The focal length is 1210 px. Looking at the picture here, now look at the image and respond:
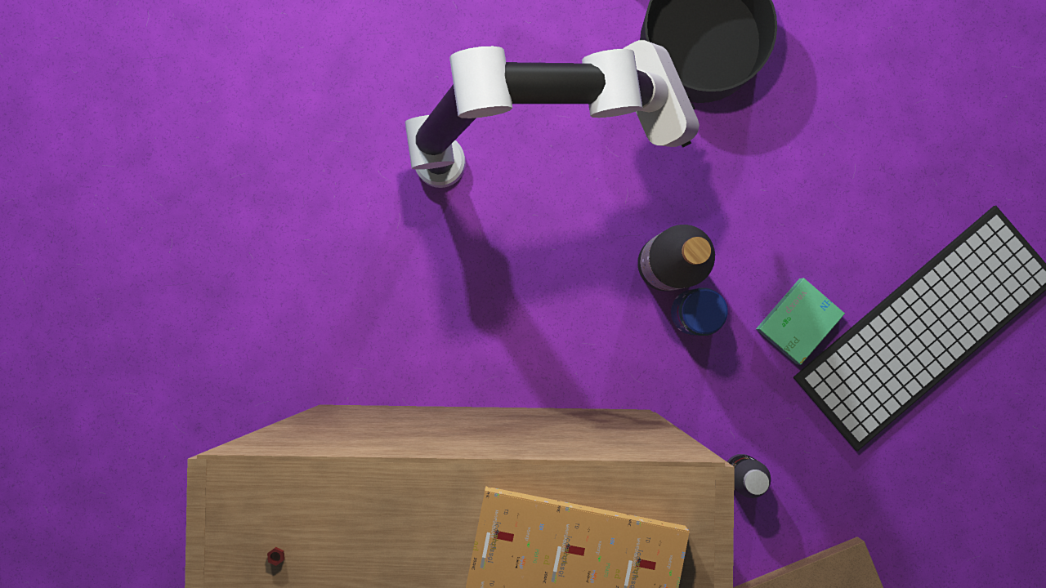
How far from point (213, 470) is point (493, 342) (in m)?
0.658

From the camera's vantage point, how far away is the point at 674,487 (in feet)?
3.354

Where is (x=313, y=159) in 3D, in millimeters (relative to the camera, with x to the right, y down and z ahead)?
(-285, -183, 1642)

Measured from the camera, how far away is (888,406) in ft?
5.306

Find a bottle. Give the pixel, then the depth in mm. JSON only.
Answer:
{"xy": [749, 476], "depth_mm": 1523}

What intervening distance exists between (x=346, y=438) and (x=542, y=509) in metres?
0.269

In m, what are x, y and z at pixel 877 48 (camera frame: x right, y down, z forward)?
(0.482, -0.334, 1.645)

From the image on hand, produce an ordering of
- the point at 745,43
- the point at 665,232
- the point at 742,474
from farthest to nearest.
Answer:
the point at 745,43 > the point at 742,474 > the point at 665,232

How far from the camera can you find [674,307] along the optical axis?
1.597 metres

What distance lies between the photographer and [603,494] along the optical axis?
1022mm

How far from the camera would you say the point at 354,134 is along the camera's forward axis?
164.3 cm

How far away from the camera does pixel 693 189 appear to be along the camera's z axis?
1641 millimetres

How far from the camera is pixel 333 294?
1638mm

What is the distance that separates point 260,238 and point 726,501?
0.851 meters

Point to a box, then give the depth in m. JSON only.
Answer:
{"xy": [800, 321], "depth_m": 1.608}

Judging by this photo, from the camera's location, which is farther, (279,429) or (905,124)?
(905,124)

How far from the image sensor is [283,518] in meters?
1.022

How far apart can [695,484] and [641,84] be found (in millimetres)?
418
